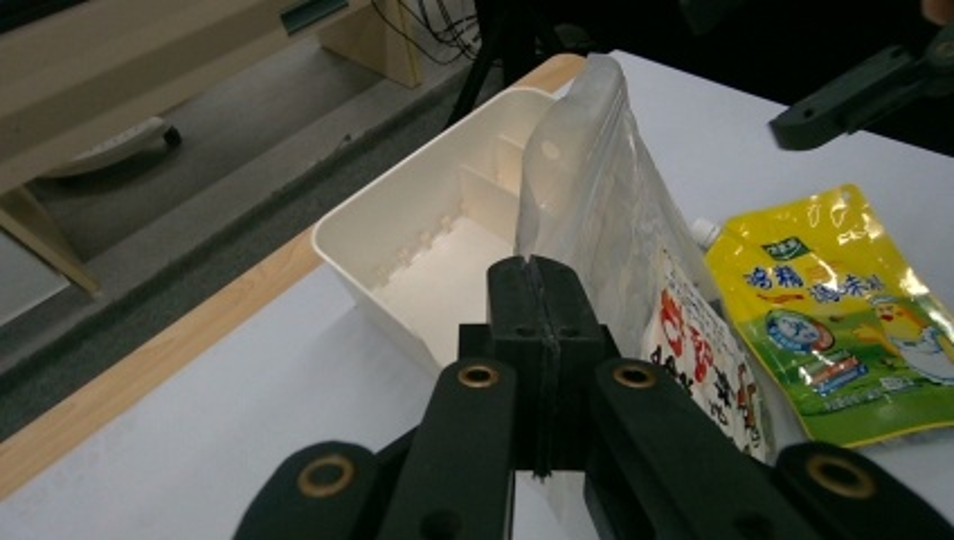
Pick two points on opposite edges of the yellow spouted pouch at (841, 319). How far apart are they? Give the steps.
Real span ≈ 19.1 cm
Endpoints: (766, 209), (917, 431)
Span in pixels = sqrt((917 - 766)^2 + (431 - 209)^2) = 268 px
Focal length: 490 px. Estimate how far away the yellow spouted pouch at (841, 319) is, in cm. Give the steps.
Depth = focal length * real span / span in pixels = 490 * 19.1 / 268 = 34.9 cm
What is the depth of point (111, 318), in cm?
121.3
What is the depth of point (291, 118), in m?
1.660
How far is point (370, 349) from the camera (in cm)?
38.0
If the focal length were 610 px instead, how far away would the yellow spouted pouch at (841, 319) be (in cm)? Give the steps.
Depth = focal length * real span / span in pixels = 610 * 19.1 / 268 = 43.5 cm
